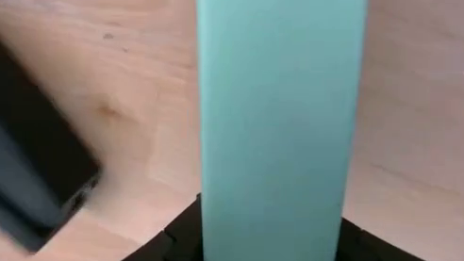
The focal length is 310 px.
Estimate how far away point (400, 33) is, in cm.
9.2
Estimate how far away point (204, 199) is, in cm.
6.1
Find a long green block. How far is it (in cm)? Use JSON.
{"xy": [280, 27], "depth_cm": 5.0}
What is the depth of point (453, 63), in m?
0.092
